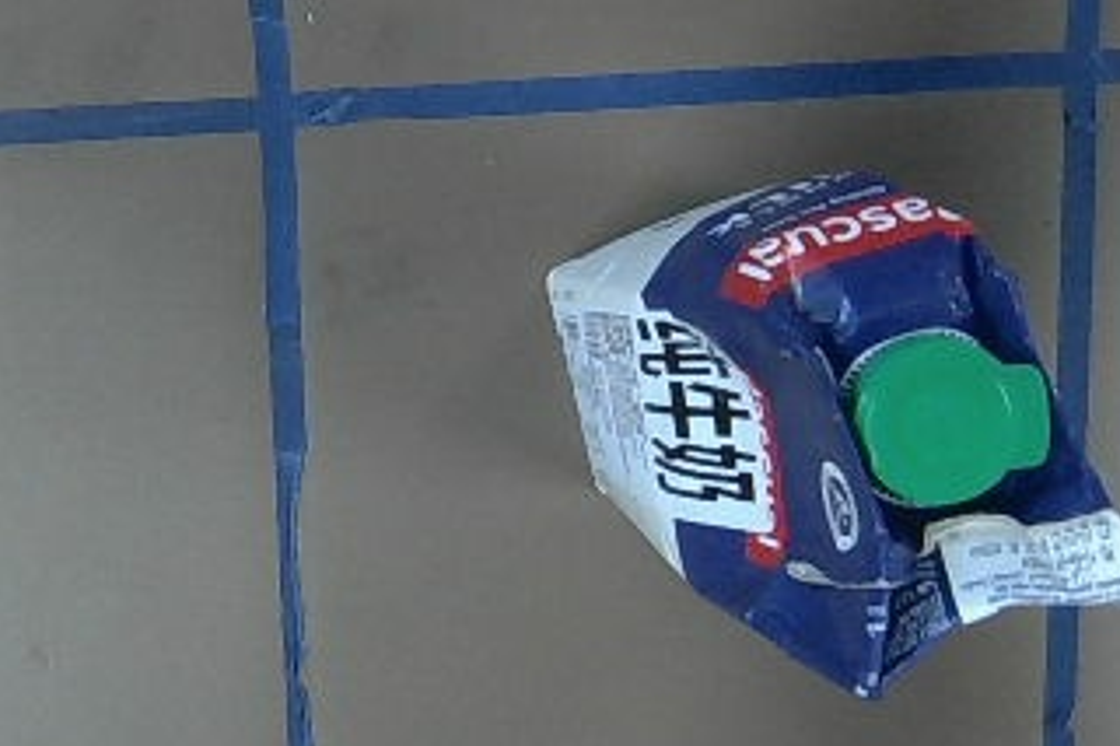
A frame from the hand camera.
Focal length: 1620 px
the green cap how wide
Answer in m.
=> 0.035
